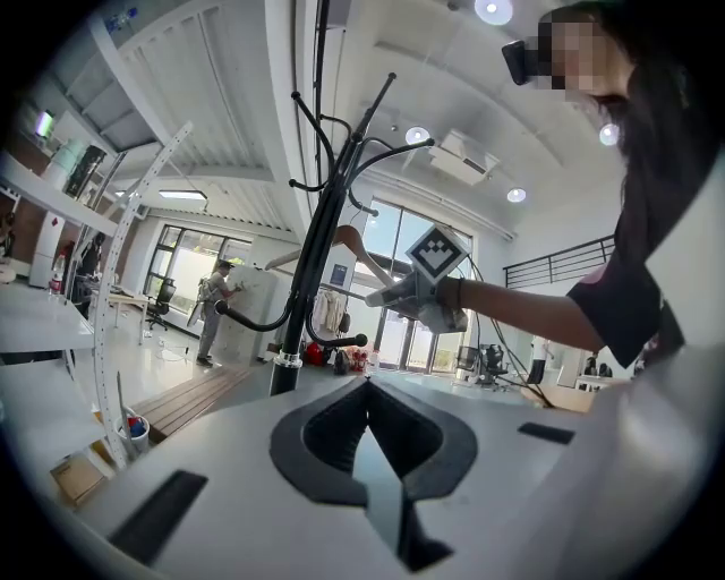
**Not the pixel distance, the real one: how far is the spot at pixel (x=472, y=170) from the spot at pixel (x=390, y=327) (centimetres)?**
~455 cm

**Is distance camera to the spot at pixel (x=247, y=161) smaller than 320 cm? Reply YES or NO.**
YES

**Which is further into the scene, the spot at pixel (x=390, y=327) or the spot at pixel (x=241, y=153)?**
the spot at pixel (x=390, y=327)

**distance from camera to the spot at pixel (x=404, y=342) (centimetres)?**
~415 cm

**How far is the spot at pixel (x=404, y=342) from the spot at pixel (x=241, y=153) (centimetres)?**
~476 cm

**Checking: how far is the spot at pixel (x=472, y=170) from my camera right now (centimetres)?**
~338 cm

